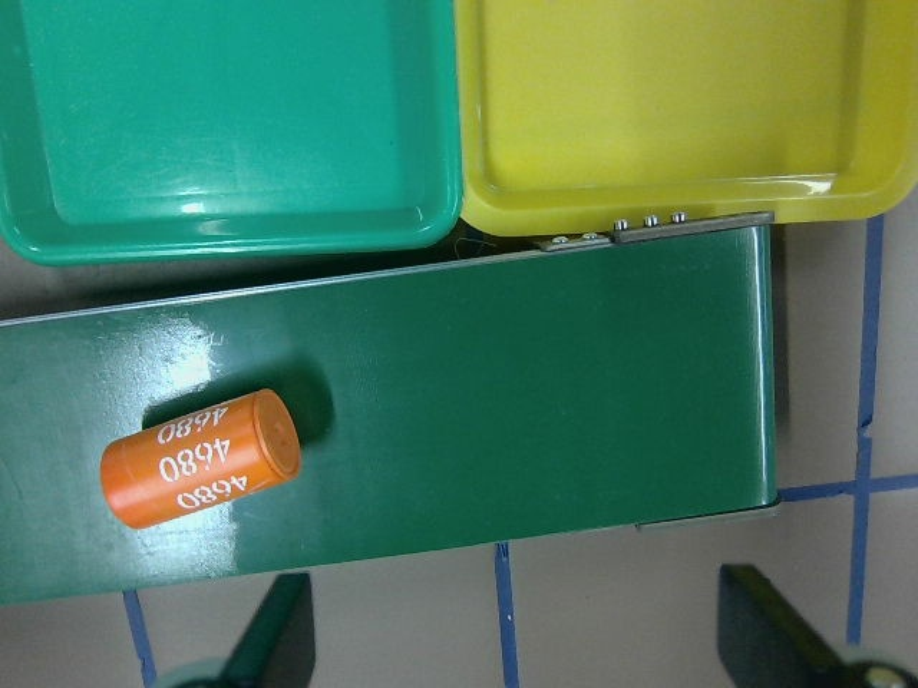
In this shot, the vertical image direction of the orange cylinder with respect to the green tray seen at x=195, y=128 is down.
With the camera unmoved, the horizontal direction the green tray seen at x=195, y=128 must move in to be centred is right.
